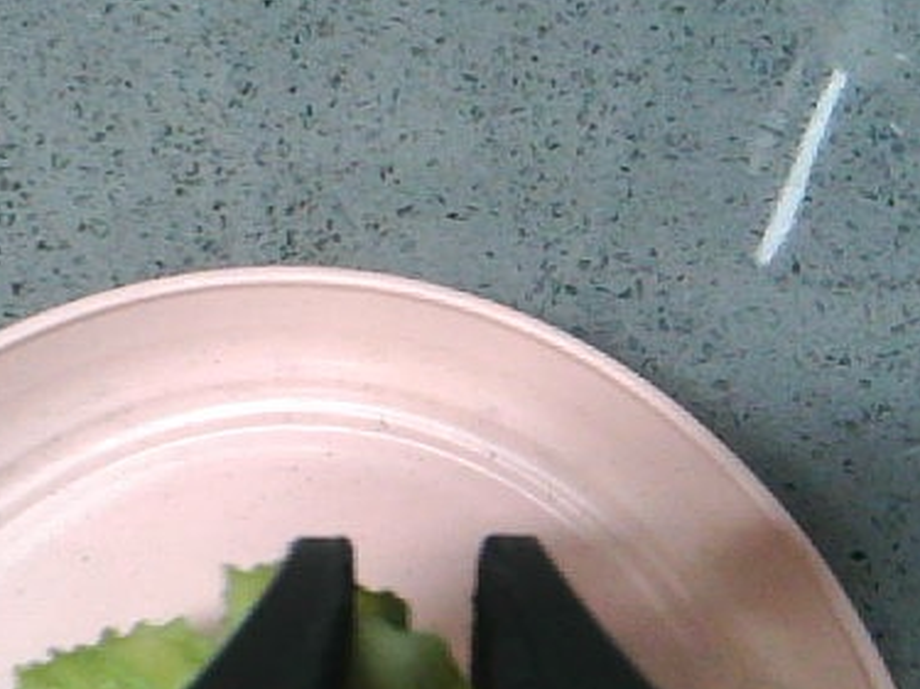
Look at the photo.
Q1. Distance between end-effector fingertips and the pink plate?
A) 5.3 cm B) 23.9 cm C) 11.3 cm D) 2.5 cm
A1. C) 11.3 cm

